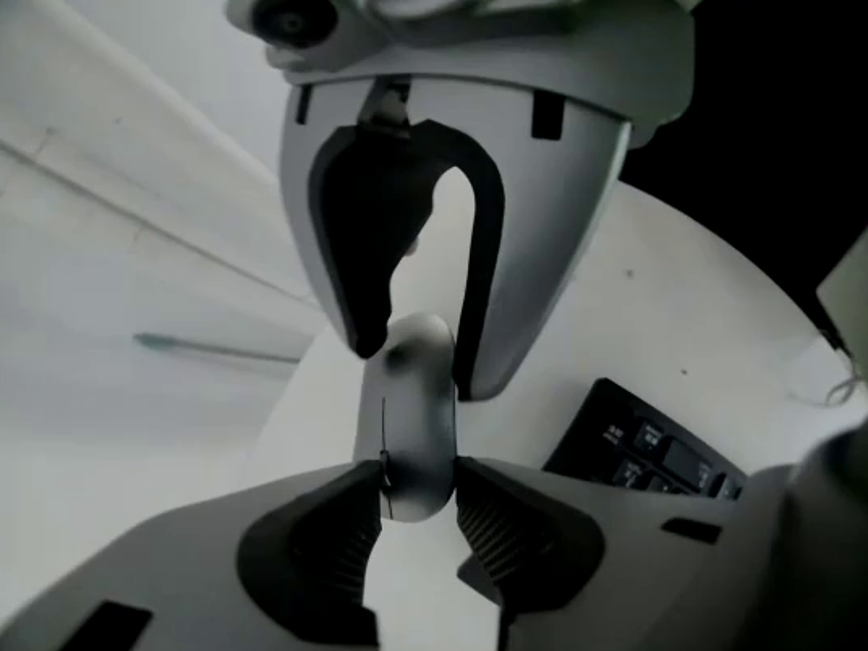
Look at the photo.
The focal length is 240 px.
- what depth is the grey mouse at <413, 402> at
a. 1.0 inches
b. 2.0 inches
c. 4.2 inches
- c
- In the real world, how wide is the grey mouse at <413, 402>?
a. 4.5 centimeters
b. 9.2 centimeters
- a
